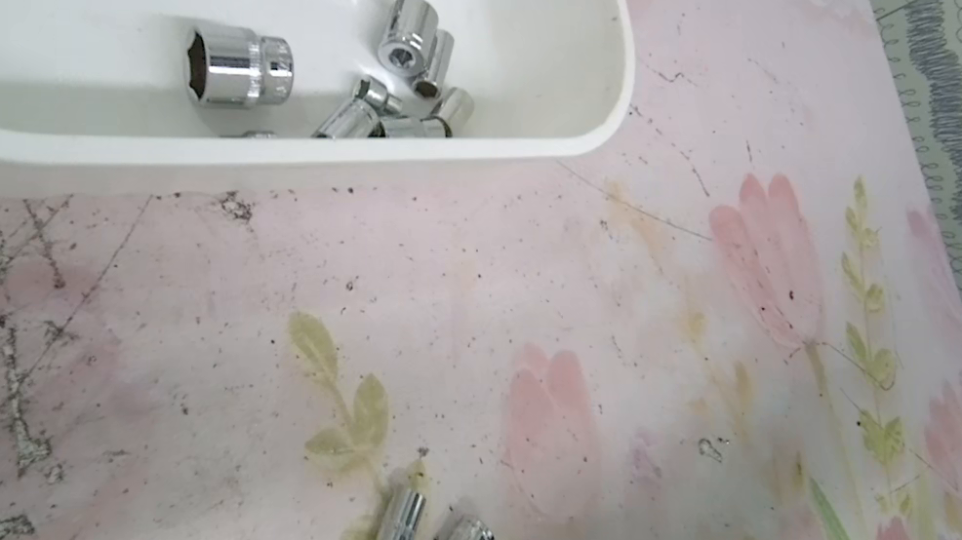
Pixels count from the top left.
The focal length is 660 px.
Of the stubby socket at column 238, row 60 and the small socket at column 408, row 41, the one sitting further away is the small socket.
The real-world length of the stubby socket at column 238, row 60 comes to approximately 34 mm.
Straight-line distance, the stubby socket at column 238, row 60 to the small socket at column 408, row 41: 71 mm.
